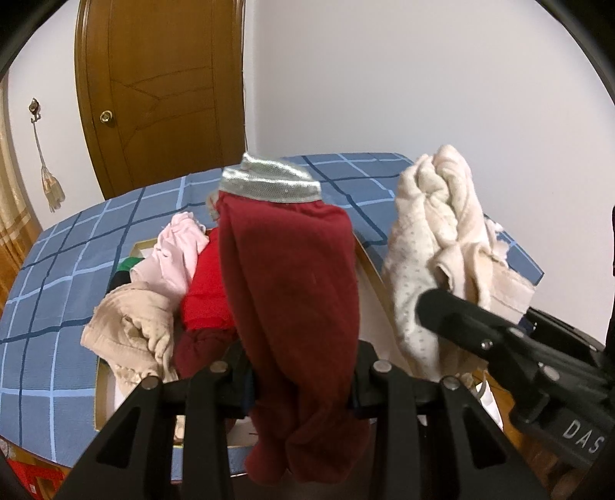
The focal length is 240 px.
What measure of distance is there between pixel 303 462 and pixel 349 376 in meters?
0.04

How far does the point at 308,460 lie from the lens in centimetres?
6.7

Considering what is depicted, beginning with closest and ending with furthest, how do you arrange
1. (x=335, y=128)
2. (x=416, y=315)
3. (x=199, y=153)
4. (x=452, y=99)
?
(x=416, y=315)
(x=452, y=99)
(x=335, y=128)
(x=199, y=153)

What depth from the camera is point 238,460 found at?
0.442 ft

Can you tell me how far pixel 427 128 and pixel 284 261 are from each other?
0.73 m

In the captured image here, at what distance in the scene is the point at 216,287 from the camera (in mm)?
211

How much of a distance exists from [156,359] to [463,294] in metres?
0.19

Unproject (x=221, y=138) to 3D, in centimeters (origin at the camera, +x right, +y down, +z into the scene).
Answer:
(-46.3, -71.8, 117.2)

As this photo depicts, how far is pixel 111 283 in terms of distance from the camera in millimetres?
191

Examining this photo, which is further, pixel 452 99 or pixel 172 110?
pixel 172 110

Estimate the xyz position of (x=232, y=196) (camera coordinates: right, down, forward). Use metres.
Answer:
(-0.025, -0.024, 0.080)

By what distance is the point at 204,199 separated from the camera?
1.332ft

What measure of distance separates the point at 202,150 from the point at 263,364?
4.487 ft

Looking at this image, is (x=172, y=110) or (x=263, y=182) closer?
(x=263, y=182)

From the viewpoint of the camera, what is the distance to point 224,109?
106.2 cm

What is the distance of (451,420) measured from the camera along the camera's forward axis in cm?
4.5

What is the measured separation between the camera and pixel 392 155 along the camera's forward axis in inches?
25.18

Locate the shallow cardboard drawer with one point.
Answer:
[100, 400]
